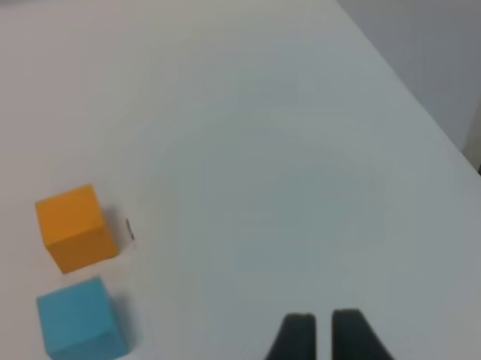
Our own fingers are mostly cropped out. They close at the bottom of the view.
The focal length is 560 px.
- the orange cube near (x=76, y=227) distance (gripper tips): 31 cm.
